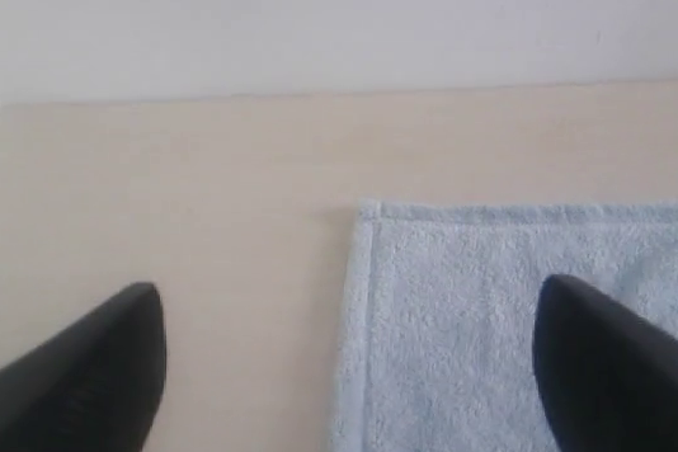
Prompt: need to line the fingers up with the towel @ (442, 434), which way, left or right?
Response: right

Prompt: 10 centimeters forward along the gripper axis — would that still leave it short of the towel @ (442, 434)? Write 1 for yes and 0 for no.
Response: 1

Prompt: quick one: wrist camera frame, up or down for the fingers to point at the towel @ (442, 434)
Response: down

